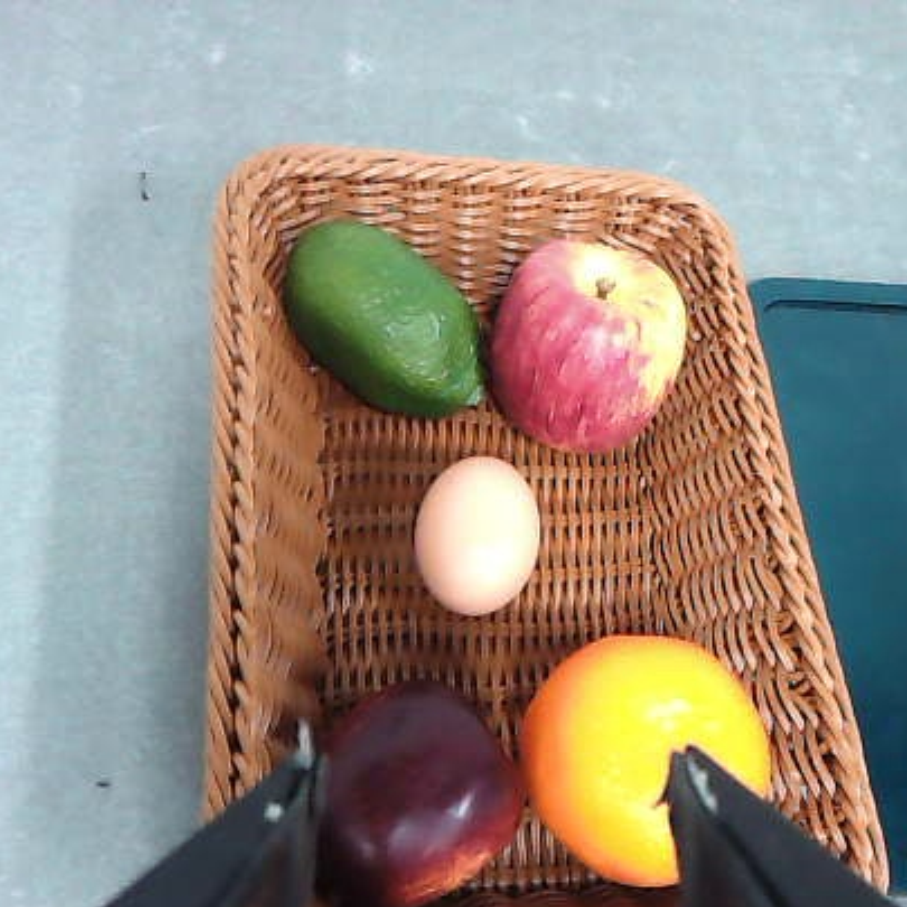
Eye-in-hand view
1. Drawing a vertical divider line midway between the dark purple fruit at pixel [415, 791] and the red-yellow apple, which side of it is the dark purple fruit at pixel [415, 791] on, left or right?
left
2. With left and right reversed by mistake, which of the red-yellow apple or the green avocado would be picked as 'the one on the right'?
the green avocado
3. To drag the wicker basket at pixel [263, 563] toward the middle of the image, which side of it do you hold, left or right?
right
4. If this picture were rotated 90 degrees clockwise, which of the dark purple fruit at pixel [415, 791] or the tan egg at pixel [478, 531] would be further left?
the dark purple fruit
